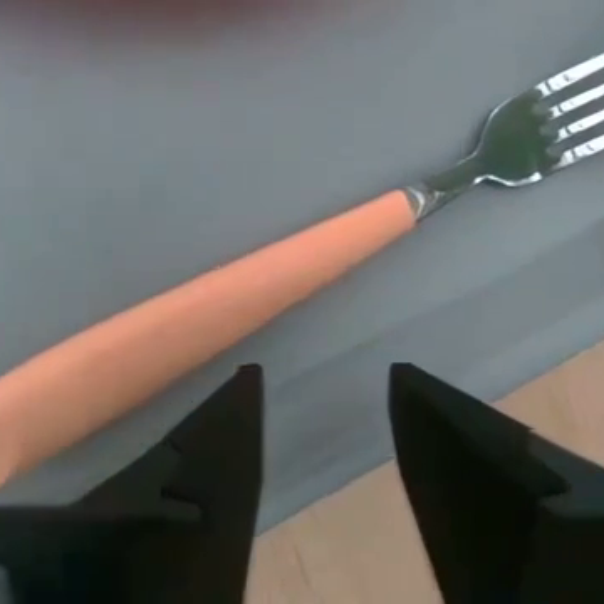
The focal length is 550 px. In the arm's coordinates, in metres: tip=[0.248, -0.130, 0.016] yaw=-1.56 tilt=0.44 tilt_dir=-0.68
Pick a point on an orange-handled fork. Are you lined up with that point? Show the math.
Orange-handled fork: pixel (223, 311)
Where the gripper would land: (287, 376)
Gap right in the image: about -0.018 m
Gap up in the image: about 0.016 m
Image right, in the arm's axes = (cos(yaw), sin(yaw)) = (cos(-1.56), sin(-1.56)) = (0.011, -1.000)
Image up, in the arm's axes = (-sin(yaw), cos(yaw)) = (1.000, 0.011)
Move = gap right * image right + gap up * image up = -0.018 * (0.011, -1.000) + 0.016 * (1.000, 0.011) = (0.016, 0.018) m
Goal = tip + move = (0.248, -0.130) + (0.016, 0.018) = (0.264, -0.112) m
Length of the move = sqrt(0.016^2 + 0.018^2) = 0.024 m
Lined up (within 0.02 m)? 0.024 >= 0.02, so no
